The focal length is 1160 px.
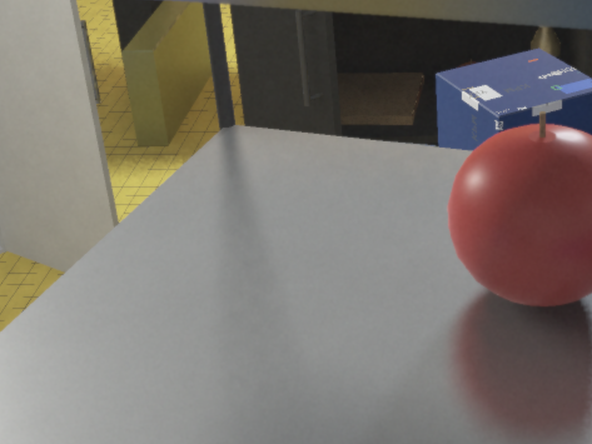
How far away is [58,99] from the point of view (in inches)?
86.24

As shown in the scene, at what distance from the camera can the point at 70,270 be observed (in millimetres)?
530

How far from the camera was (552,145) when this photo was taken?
0.44 metres

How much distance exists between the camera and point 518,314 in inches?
18.38

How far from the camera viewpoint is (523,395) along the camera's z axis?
422 millimetres

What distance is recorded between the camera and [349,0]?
0.26m

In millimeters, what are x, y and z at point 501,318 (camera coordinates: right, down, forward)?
(83, 39, 466)

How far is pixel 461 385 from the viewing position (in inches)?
16.97

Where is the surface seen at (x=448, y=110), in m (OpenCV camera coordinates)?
(0.092, -0.067, 0.693)

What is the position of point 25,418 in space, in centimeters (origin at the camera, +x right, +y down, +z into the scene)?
(-10.0, 7.3, 44.1)

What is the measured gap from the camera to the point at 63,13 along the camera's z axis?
2.07 m

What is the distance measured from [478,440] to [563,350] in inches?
2.43

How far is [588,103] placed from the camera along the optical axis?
65.4 cm
